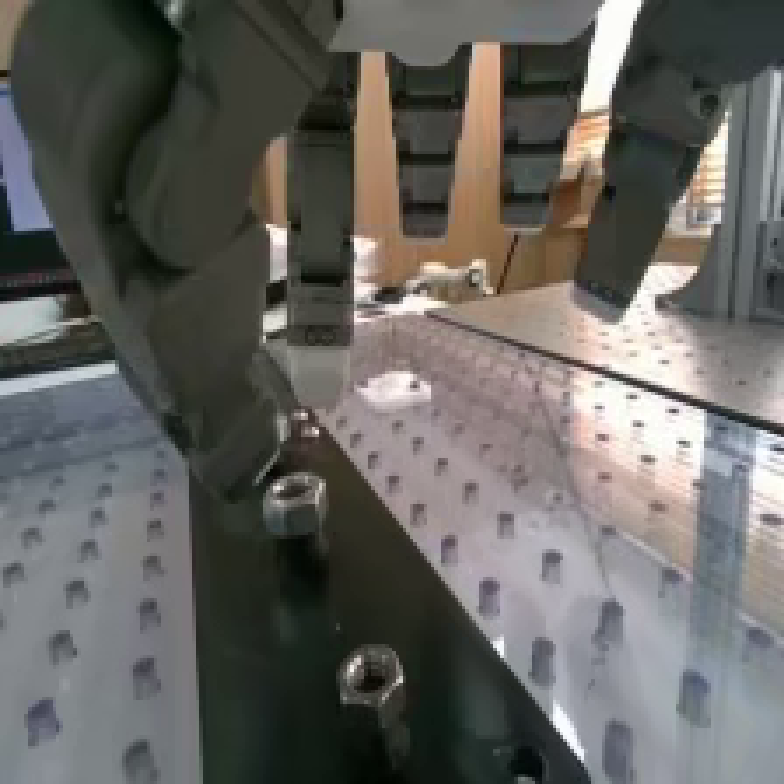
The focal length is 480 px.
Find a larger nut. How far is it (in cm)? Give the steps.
Position in the image: (295, 505)
Opposite edges: (264, 505), (327, 505)
Span in pixels = 327 - 264 = 63 px
Actual span ≈ 2.0 cm
Distance = focal length × actual span / span in pixels = 480 × 2.0 / 63 = 15.2 cm
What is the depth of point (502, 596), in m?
0.14
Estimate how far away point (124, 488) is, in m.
0.23
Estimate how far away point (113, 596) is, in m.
0.16
